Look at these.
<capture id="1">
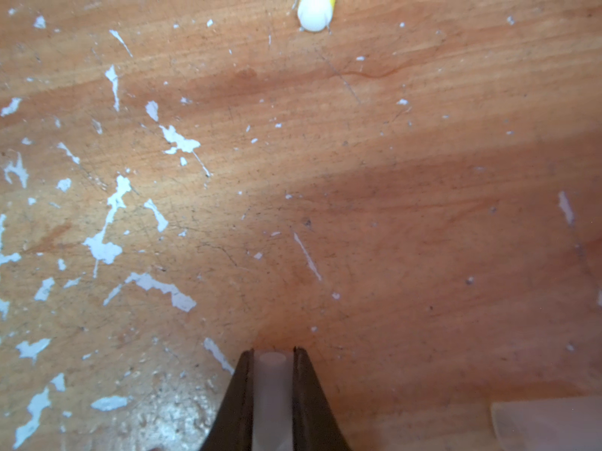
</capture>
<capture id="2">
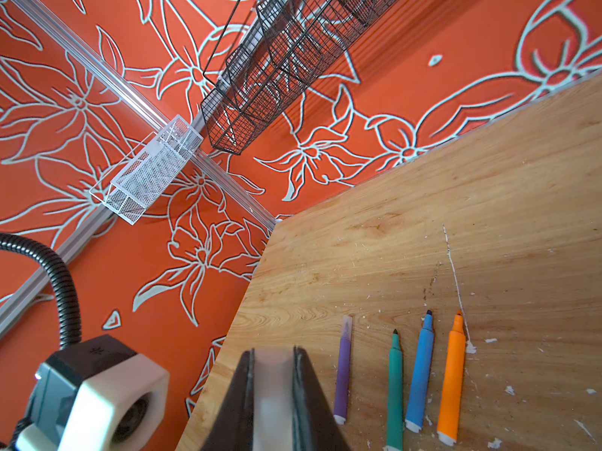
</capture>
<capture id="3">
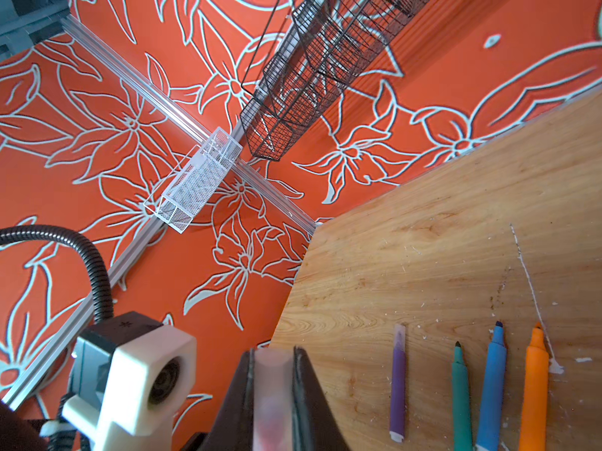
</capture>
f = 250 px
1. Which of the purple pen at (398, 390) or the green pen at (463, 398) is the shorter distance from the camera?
green pen
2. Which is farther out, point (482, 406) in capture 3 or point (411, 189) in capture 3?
point (411, 189) in capture 3
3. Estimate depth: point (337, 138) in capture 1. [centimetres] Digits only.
11
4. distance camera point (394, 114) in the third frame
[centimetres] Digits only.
55
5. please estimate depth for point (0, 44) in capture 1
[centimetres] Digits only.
11
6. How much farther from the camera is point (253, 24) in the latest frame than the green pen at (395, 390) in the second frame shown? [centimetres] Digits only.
19
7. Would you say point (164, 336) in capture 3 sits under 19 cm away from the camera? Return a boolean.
True
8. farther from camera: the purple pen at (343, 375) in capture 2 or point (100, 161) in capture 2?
point (100, 161) in capture 2
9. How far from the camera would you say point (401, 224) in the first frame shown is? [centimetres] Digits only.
11
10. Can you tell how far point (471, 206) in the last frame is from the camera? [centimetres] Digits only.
44
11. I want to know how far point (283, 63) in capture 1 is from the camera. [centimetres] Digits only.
12
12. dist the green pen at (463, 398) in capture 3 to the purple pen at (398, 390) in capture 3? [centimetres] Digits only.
8
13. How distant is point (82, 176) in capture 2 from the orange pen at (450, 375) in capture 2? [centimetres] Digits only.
79
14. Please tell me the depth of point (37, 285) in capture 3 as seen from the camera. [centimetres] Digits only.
48
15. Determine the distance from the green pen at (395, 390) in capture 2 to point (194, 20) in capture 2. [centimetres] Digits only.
69
